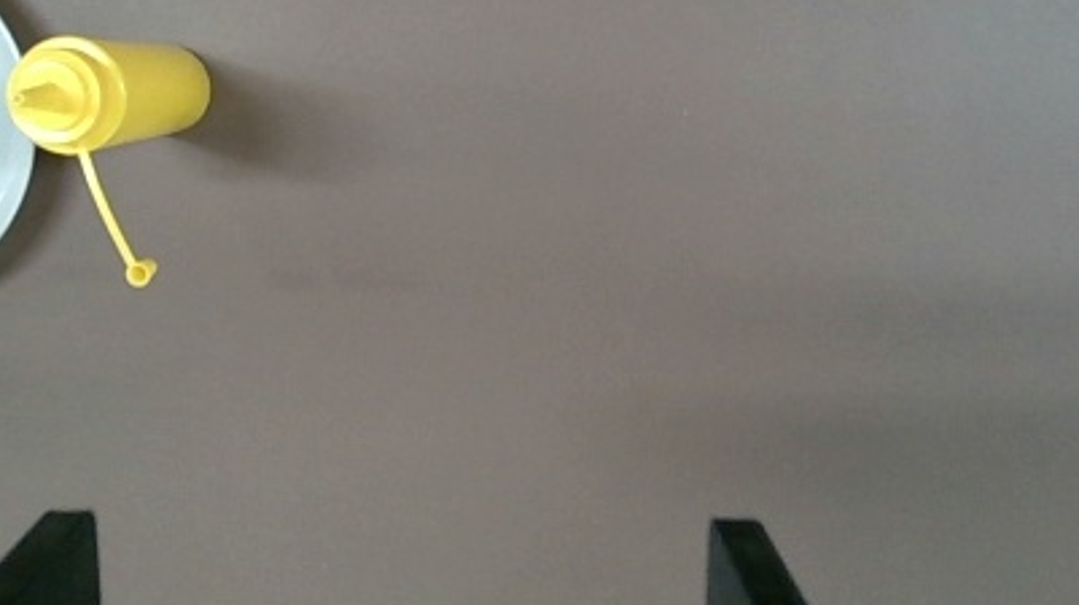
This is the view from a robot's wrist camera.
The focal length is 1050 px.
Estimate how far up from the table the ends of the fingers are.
I'd estimate 400 mm.
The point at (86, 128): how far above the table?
It's 148 mm up.
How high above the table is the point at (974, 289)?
It's 0 mm up.
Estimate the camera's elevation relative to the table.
It's 556 mm up.
